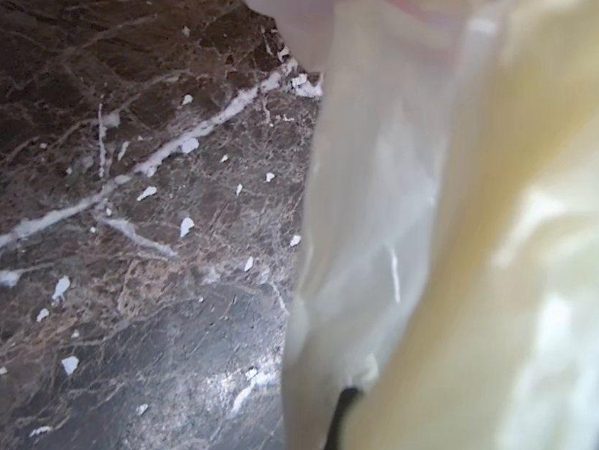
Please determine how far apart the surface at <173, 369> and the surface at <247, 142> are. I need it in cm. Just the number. 10.3
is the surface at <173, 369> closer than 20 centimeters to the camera no
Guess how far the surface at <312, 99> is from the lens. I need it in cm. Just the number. 25.6
